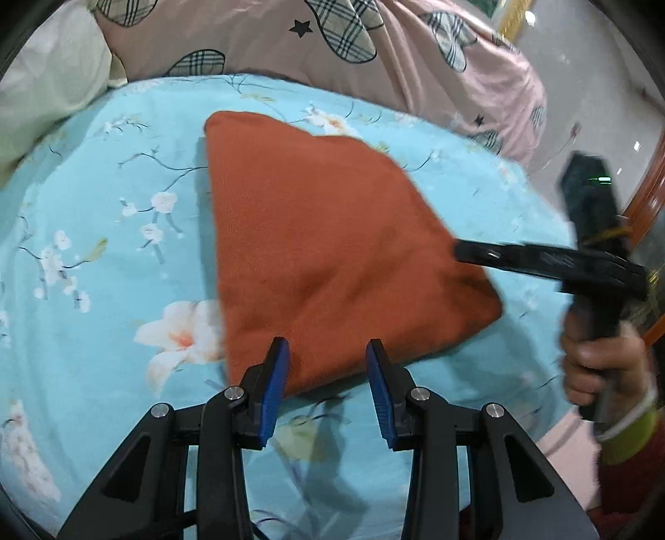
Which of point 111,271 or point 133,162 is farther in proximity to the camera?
point 133,162

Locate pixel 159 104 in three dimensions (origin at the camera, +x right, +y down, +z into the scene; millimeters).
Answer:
(-288, -299, 290)

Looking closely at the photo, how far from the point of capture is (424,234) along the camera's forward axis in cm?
22.8

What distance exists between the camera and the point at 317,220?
0.583ft

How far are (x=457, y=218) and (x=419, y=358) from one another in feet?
0.829

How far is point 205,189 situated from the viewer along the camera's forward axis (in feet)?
0.738

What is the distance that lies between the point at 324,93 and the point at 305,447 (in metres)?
0.606

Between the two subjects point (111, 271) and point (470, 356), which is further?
point (470, 356)

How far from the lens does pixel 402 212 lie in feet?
0.753

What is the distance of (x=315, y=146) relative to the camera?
0.863ft

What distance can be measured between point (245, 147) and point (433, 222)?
200 millimetres

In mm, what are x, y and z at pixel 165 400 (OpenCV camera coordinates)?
(-89, 67, 108)

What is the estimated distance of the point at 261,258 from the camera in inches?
5.66

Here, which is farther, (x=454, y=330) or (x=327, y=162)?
(x=327, y=162)

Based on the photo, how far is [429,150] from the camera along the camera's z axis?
0.466 m

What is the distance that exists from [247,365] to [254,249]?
66 millimetres

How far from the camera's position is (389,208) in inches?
8.75

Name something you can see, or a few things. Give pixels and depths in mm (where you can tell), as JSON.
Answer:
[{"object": "blue floral bedsheet", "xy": [104, 216]}, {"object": "folded orange cloth", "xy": [333, 249], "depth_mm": 167}, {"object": "floor", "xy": [590, 83]}]
